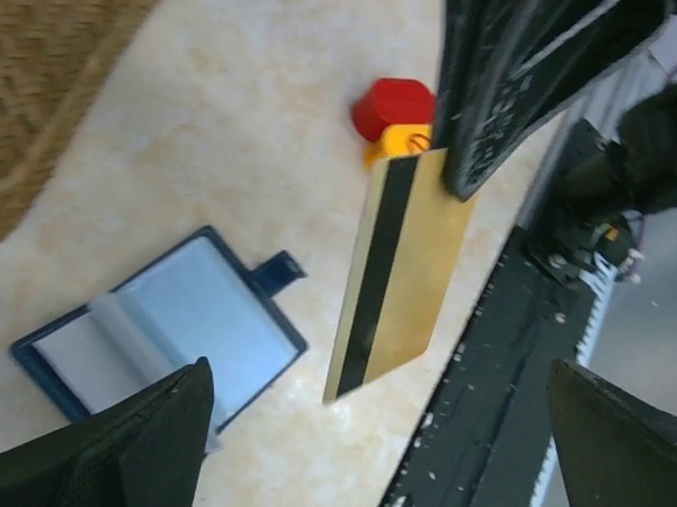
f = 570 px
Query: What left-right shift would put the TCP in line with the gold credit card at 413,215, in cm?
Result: right: 1.0 centimeters
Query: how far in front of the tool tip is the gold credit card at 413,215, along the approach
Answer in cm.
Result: 4.4 centimeters
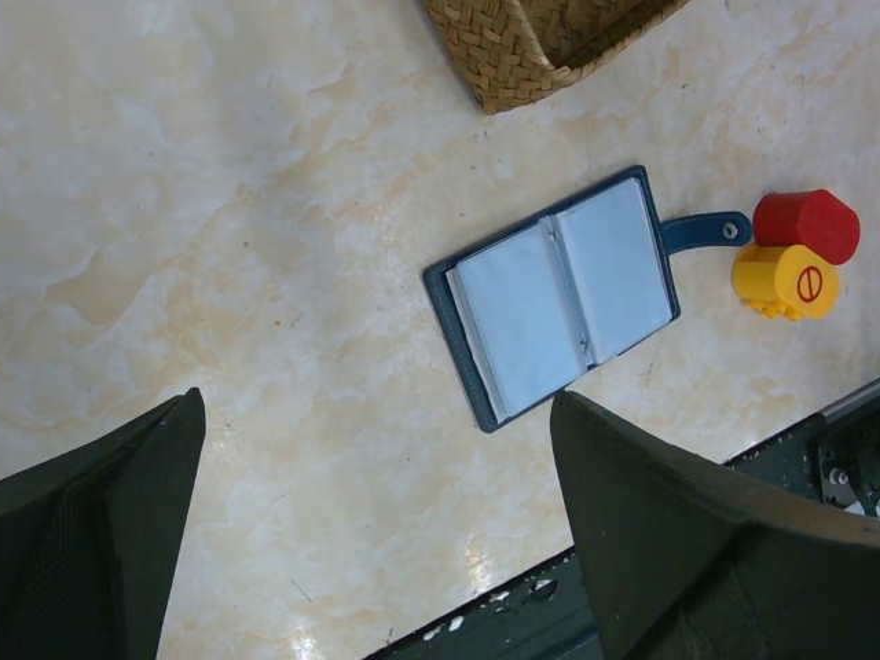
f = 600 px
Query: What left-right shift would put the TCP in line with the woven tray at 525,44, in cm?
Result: right: 6.5 centimeters
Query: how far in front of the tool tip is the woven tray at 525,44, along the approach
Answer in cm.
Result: 18.0 centimeters
